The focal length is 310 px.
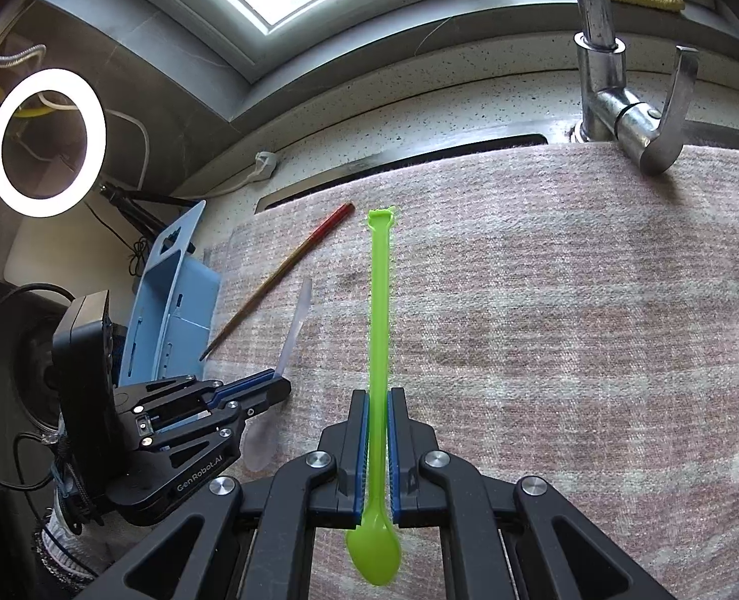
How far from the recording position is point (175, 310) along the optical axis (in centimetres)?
27.5

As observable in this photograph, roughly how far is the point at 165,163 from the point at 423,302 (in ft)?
1.814

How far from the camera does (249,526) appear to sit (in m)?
0.060

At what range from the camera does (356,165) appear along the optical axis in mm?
316

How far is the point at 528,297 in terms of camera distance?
0.153 m

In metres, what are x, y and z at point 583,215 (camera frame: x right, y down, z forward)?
(0.124, -0.052, 0.147)

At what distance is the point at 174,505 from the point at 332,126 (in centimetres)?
43.2

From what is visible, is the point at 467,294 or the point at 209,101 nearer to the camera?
the point at 467,294

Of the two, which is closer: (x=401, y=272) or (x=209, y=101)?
(x=401, y=272)

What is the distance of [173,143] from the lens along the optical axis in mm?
406

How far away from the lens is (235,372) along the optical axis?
0.259 meters

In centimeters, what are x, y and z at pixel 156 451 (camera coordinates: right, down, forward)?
(-11.7, 8.0, 12.7)

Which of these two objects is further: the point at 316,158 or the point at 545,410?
the point at 316,158

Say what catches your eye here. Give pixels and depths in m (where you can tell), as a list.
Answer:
- green spoon [379, 309]: 0.135 m
- tap [614, 97]

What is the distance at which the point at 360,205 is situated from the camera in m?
0.244

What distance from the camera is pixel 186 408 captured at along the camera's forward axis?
18.2 centimetres

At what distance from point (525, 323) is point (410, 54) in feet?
1.008

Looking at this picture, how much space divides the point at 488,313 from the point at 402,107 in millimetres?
284
